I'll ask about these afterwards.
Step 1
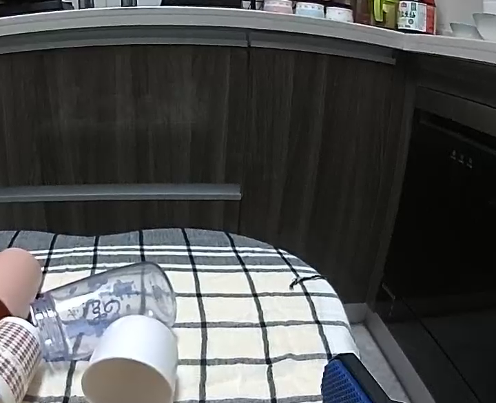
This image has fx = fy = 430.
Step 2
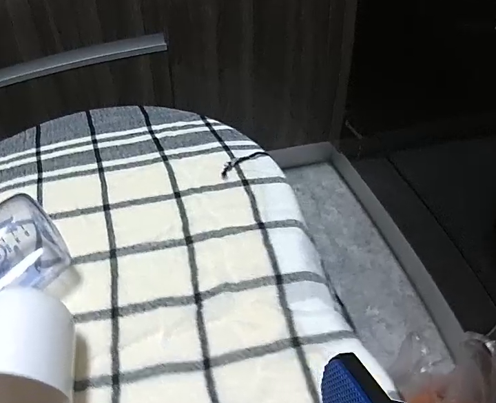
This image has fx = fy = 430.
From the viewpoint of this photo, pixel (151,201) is 365mm away.
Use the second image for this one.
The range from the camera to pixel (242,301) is 294mm.
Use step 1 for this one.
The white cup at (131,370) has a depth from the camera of 268mm.
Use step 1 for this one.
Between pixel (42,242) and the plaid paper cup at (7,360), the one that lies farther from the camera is pixel (42,242).
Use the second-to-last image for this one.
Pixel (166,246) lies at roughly 564mm from the camera.
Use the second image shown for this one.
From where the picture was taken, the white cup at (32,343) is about 198mm away.
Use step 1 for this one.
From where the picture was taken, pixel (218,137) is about 937mm away.
